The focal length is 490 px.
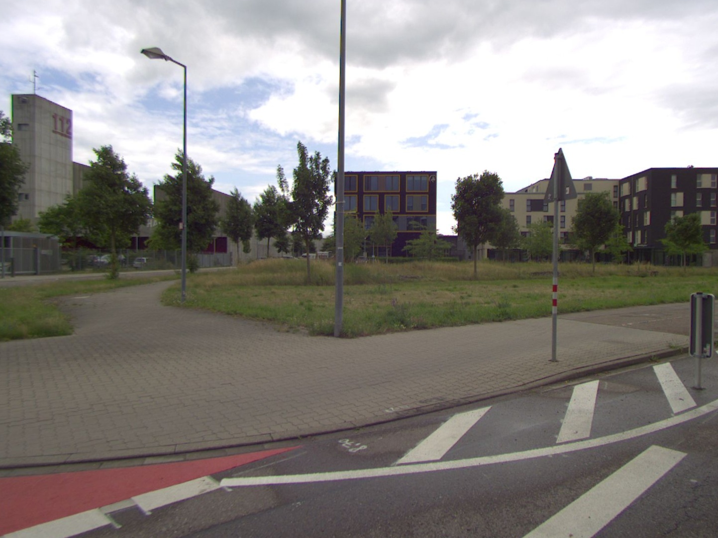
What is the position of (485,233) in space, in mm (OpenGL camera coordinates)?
(8471, 2268, -32930)

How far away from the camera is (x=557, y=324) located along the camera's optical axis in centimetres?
1056

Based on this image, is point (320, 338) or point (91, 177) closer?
point (320, 338)

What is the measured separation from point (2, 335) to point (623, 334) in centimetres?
1160

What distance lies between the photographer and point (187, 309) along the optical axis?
13719 millimetres

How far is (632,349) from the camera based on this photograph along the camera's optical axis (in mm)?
7838

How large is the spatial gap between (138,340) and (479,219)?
2617 centimetres

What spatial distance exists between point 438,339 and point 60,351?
612cm

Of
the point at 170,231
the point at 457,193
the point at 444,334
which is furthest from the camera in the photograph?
the point at 170,231

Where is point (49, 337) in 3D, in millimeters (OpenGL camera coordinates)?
(-5816, -1236, -9399)

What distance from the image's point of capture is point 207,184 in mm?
38799

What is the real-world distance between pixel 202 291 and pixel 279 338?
11219 millimetres

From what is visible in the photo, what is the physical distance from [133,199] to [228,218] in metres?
20.5

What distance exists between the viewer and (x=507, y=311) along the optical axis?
1170cm

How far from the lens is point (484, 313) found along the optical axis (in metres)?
11.5

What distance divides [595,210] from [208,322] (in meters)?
34.2

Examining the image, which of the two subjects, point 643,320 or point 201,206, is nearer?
point 643,320

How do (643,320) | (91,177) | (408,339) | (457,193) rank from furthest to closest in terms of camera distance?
1. (457,193)
2. (91,177)
3. (643,320)
4. (408,339)

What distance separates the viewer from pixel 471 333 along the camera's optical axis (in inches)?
371

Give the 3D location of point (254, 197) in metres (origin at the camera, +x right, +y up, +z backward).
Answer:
(-12.52, 8.34, -59.57)

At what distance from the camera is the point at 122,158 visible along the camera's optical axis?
27.3m

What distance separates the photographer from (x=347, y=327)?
903 cm

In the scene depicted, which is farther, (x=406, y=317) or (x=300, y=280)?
(x=300, y=280)
